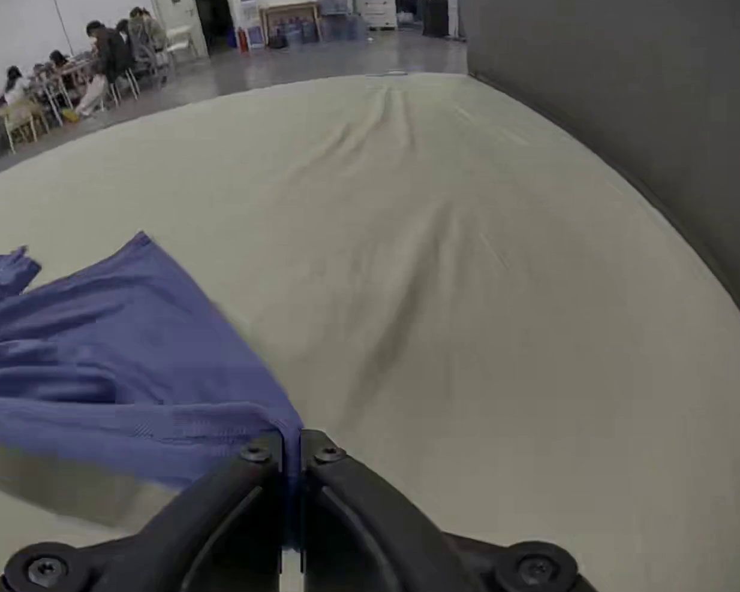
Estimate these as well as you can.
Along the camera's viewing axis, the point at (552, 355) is 26cm out.
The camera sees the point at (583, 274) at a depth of 32cm.
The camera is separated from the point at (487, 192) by 42cm.
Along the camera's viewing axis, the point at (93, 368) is 22cm out.
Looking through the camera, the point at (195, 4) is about 397cm away.
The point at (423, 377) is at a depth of 25cm.
